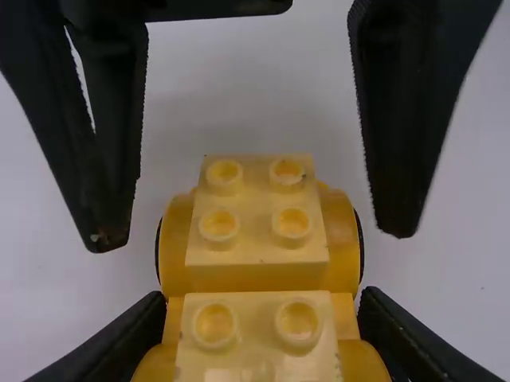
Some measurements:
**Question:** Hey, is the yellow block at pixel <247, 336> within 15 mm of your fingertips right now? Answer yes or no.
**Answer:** no

